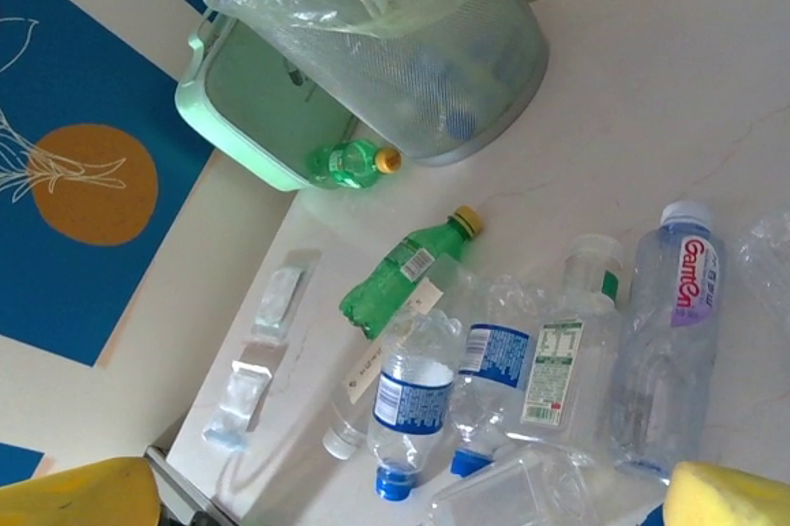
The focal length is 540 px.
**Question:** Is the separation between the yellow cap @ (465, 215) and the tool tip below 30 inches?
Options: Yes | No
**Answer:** Yes

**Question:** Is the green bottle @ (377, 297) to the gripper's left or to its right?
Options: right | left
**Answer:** left

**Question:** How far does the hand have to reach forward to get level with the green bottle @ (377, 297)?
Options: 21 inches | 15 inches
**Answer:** 15 inches

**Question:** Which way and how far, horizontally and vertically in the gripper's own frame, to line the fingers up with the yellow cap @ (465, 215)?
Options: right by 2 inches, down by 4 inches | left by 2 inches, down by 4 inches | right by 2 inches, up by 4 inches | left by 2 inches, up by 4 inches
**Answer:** right by 2 inches, down by 4 inches

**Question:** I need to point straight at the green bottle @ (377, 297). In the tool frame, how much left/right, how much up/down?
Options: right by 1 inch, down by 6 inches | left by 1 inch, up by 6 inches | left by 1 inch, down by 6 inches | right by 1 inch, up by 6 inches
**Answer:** left by 1 inch, down by 6 inches

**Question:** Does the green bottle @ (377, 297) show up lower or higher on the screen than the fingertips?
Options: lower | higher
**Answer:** higher

